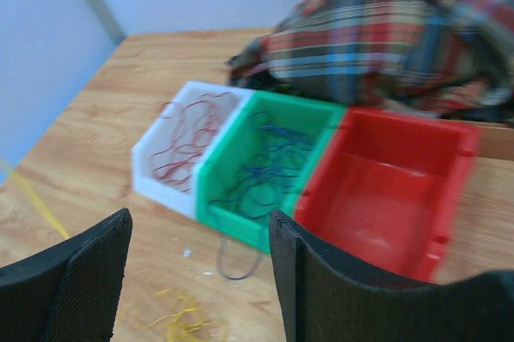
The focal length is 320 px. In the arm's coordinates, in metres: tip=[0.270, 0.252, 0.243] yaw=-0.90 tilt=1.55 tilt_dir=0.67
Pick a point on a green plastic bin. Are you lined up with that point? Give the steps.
Green plastic bin: pixel (312, 117)
Going straight down, the gripper lands at: (286, 333)
Gap right in the picture ≈ 0.075 m
Gap up in the picture ≈ 0.221 m
Picture right, in the arm's axes = (cos(yaw), sin(yaw)) = (cos(-0.90), sin(-0.90)) = (0.622, -0.783)
Picture up, in the arm's axes = (-sin(yaw), cos(yaw)) = (0.783, 0.622)
Move = gap right × picture right + gap up × picture up = 0.075 × (0.622, -0.783) + 0.221 × (0.783, 0.622) = (0.220, 0.079) m
Goal = tip + move = (0.270, 0.252) + (0.220, 0.079) = (0.490, 0.331) m
Distance to move = √(0.220² + 0.079²) = 0.234 m
Lined up (within 0.02 m)? 0.234 ≥ 0.02, so no
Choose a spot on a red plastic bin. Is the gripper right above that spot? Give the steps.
Red plastic bin: pixel (377, 202)
Going straight down, the gripper lands at: (286, 333)
Gap right in the picture ≈ 0.123 m
Gap up in the picture ≈ 0.126 m
Picture right, in the arm's axes = (cos(yaw), sin(yaw)) = (cos(-0.90), sin(-0.90)) = (0.622, -0.783)
Picture up, in the arm's axes = (-sin(yaw), cos(yaw)) = (0.783, 0.622)
Move = gap right × picture right + gap up × picture up = 0.123 × (0.622, -0.783) + 0.126 × (0.783, 0.622) = (0.175, -0.018) m
Goal = tip + move = (0.270, 0.252) + (0.175, -0.018) = (0.445, 0.234) m
Distance to move = √(0.175² + (-0.018)²) = 0.176 m
Lined up (within 0.02 m)? 0.176 ≥ 0.02, so no
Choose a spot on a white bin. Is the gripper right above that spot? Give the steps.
White bin: pixel (171, 191)
Going straight down, the gripper lands at: (286, 333)
Gap right in the picture ≈ -0.117 m
Gap up in the picture ≈ 0.171 m
Picture right, in the arm's axes = (cos(yaw), sin(yaw)) = (cos(-0.90), sin(-0.90)) = (0.622, -0.783)
Picture up, in the arm's axes = (-sin(yaw), cos(yaw)) = (0.783, 0.622)
Move = gap right × picture right + gap up × picture up = -0.117 × (0.622, -0.783) + 0.171 × (0.783, 0.622) = (0.061, 0.198) m
Goal = tip + move = (0.270, 0.252) + (0.061, 0.198) = (0.331, 0.450) m
Distance to move = √(0.061² + 0.198²) = 0.207 m
Lined up (within 0.02 m)? 0.207 ≥ 0.02, so no
